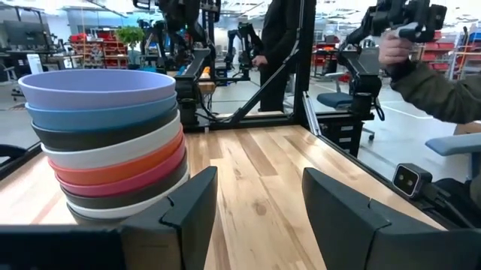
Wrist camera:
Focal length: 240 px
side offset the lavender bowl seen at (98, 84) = left by 19.8 centimeters
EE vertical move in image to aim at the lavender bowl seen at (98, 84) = up
